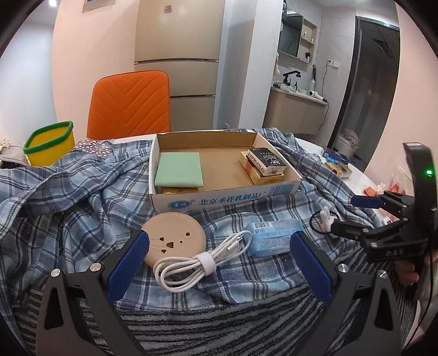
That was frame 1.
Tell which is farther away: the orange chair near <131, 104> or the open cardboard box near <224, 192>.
The orange chair.
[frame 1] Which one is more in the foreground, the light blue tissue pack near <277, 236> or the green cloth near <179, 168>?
The light blue tissue pack.
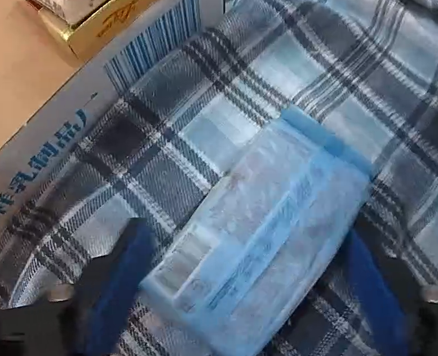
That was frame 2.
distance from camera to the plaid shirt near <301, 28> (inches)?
Approximately 5.7 in.
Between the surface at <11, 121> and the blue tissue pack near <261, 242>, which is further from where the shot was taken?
The surface at <11, 121>.
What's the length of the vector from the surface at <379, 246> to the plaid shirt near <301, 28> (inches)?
Approximately 4.1 in.
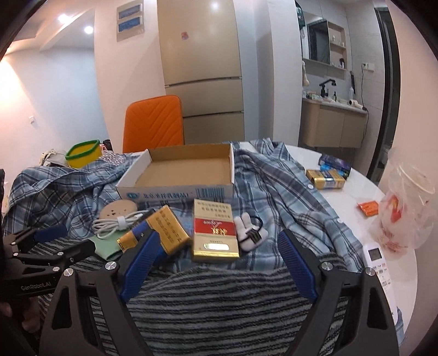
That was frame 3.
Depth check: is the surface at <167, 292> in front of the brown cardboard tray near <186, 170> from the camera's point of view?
Yep.
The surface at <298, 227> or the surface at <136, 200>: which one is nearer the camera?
The surface at <298, 227>.
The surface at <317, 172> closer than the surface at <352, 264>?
Nope.
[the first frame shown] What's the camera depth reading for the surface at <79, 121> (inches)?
Approximately 43.9 in.
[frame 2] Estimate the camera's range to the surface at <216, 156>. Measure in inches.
Approximately 5.4 in.
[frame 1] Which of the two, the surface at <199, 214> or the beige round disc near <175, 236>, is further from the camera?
The surface at <199, 214>.
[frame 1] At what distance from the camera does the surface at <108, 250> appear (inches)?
Approximately 6.0 in.
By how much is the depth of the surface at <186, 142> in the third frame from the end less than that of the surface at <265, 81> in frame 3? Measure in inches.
32.4 in.
